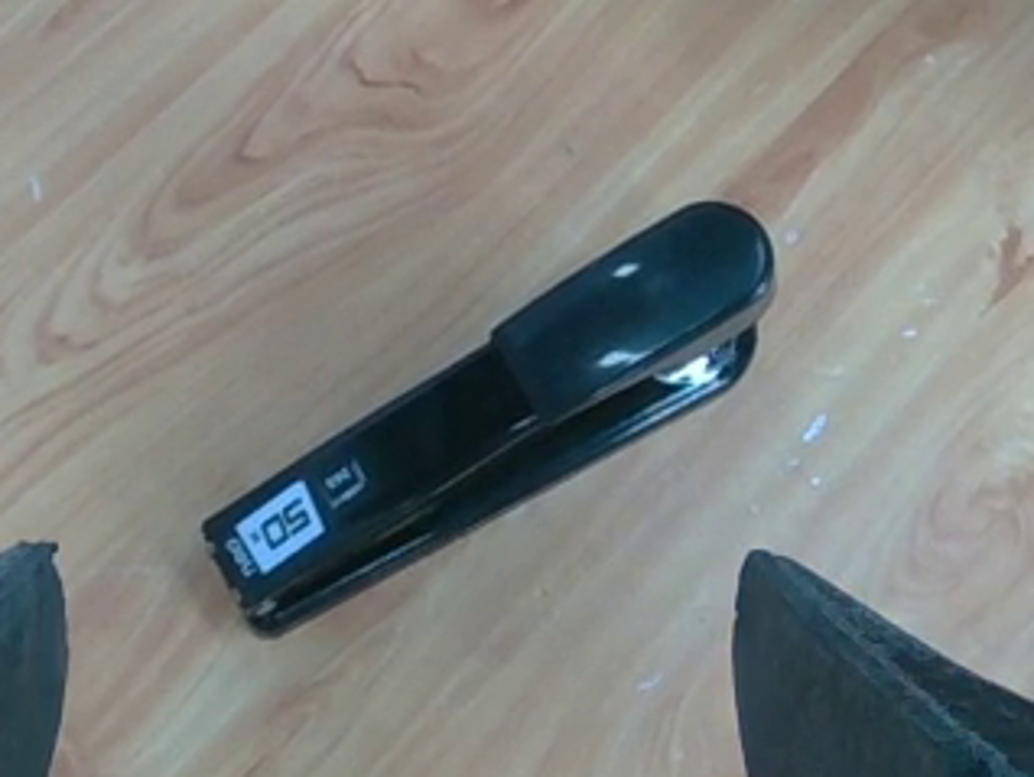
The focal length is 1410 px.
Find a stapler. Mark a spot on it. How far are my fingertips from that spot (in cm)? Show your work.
Where the fingertips would meet: at (395, 582), depth ≈ 14.9 cm
Stapler: at (629, 346), depth ≈ 30.6 cm
Ahead = object depth - fingertip depth = 30.6 - 14.9 = 15.7 cm
Right of the fingertips ≈ 4.9 cm
Down from the fingertips ≈ -3.3 cm
Straight-line distance = √(ahead² + right² + down²) = √(15.7² + 4.9² + (-3.3)²) = 16.8 cm
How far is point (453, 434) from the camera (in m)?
0.316
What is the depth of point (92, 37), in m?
0.398
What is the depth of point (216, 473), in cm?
36.5
